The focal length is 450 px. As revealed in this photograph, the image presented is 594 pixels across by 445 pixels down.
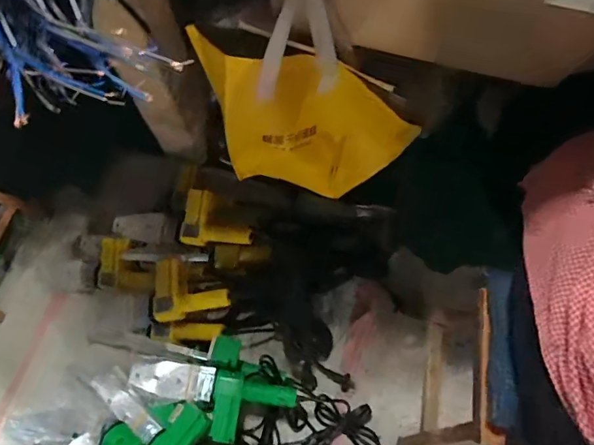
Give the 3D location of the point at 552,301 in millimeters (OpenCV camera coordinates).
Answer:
(224, 68, 403)

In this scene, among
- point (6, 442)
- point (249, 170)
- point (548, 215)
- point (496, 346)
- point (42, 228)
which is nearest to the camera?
point (548, 215)

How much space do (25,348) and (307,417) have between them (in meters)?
0.631

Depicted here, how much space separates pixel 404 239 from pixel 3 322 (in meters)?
0.912

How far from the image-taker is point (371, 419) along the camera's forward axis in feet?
2.967

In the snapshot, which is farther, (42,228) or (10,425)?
(42,228)

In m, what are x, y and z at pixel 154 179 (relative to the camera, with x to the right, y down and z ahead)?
(-0.370, -0.112, 1.139)

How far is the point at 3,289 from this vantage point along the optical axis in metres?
0.995

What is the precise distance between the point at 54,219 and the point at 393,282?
809 millimetres

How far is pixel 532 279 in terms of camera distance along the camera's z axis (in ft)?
1.451

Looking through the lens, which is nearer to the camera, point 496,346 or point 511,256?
point 496,346

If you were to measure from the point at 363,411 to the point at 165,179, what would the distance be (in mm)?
720

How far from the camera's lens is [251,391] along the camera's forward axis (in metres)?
0.819

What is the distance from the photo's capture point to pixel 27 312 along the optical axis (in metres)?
0.997

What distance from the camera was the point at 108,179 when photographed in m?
1.082

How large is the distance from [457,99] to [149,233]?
2.397 ft

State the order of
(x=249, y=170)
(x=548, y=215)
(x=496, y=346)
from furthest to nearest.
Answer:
(x=249, y=170)
(x=496, y=346)
(x=548, y=215)

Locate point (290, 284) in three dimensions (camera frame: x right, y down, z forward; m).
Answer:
(-0.015, 0.131, 0.960)

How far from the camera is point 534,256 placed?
1.500 ft

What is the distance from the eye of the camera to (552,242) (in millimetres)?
439

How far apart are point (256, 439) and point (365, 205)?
0.543 metres

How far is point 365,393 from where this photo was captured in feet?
3.022

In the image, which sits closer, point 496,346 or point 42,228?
point 496,346
